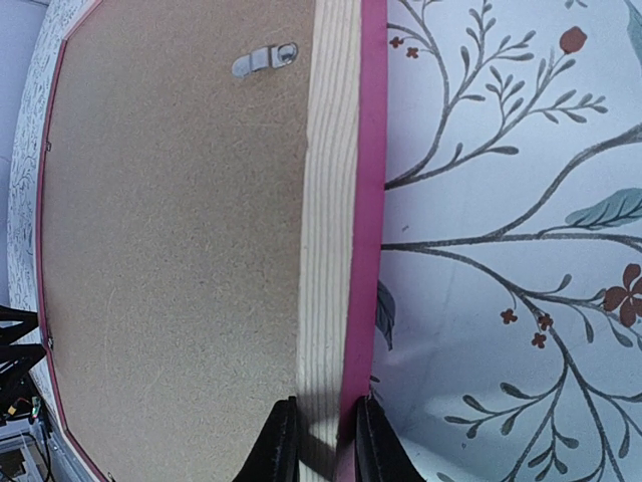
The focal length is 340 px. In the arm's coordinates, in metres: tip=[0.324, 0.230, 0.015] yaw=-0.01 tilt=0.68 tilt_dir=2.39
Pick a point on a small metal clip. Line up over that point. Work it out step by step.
Small metal clip: pixel (275, 55)
Where the gripper would land: (327, 415)
Gap right in the picture ~ -0.019 m
Gap up in the picture ~ 0.115 m
Picture right, in the arm's axes = (cos(yaw), sin(yaw)) = (cos(-0.01), sin(-0.01)) = (1.000, -0.010)
Picture up, in the arm's axes = (-sin(yaw), cos(yaw)) = (0.010, 1.000)
Move = gap right * picture right + gap up * picture up = -0.019 * (1.000, -0.010) + 0.115 * (0.010, 1.000) = (-0.018, 0.115) m
Target = tip + move = (0.324, 0.230) + (-0.018, 0.115) = (0.306, 0.345) m
Length of the move = sqrt((-0.018)**2 + 0.115**2) = 0.116 m
Lined up to begin with (within 0.02 m)? 0.116 >= 0.02, so no
